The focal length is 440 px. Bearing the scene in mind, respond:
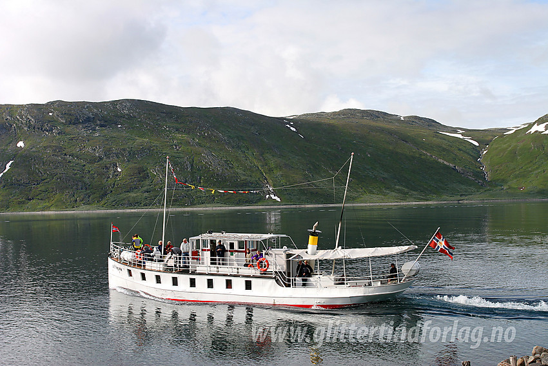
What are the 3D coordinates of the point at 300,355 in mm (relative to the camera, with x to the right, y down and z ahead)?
(1845, 11868, 30609)

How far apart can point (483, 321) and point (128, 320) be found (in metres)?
29.6

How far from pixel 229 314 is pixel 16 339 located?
55.2ft

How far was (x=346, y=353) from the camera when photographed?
30484 mm

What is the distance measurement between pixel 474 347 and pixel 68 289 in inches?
1630

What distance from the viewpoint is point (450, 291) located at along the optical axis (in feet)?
147

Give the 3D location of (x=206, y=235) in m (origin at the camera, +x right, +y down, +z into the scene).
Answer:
(-6.72, 5.28, 44.31)

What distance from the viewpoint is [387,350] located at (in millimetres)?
30906

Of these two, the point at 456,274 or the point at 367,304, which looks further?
the point at 456,274

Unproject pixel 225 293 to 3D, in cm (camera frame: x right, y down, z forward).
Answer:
(-458, 1037, 4175)

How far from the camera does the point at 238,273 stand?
41906 millimetres

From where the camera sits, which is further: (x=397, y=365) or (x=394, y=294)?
(x=394, y=294)

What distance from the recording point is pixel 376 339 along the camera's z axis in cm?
3281

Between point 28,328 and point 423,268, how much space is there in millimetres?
45516

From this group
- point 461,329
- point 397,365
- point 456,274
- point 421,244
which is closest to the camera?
point 397,365

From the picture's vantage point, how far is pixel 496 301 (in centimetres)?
4028

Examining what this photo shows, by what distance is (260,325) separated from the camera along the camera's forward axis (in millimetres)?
36250

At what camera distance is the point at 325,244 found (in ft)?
258

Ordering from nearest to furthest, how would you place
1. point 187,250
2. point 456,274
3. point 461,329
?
point 461,329
point 187,250
point 456,274

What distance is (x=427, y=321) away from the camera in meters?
36.2

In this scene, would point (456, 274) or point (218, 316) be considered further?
point (456, 274)

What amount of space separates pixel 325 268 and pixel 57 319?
32.3 metres

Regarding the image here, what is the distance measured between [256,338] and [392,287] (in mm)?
13297
